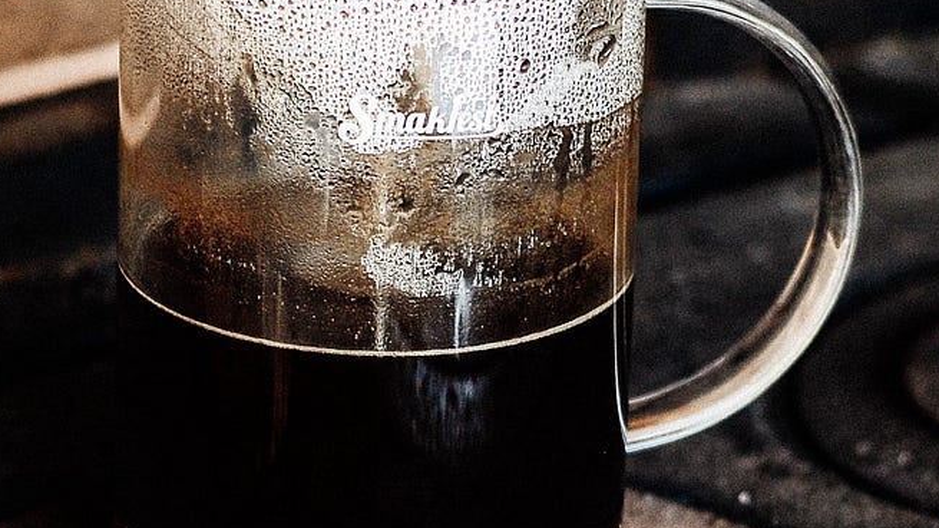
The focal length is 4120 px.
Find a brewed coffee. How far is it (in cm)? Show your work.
Location: (369, 456)
Endpoints: (118, 452), (624, 461)
Span in the image = √((624 - 118)² + (461 - 452)²) = 506 px
Actual span ≈ 9.2 cm
Distance = focal length × actual span / span in the image = 4120 × 9.2 / 506 = 74.9 cm
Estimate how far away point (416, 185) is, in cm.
73.0
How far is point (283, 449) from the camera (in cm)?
74.2
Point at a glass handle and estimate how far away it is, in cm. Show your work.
Location: (819, 247)
Endpoints: (736, 411), (790, 22)
Span in the image = √((790 - 736)² + (411 - 22)²) = 393 px
Actual span ≈ 7.6 cm
Distance = focal length × actual span / span in the image = 4120 × 7.6 / 393 = 79.7 cm
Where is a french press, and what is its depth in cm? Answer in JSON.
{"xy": [396, 204], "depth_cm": 73.0}
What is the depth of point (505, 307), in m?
0.742
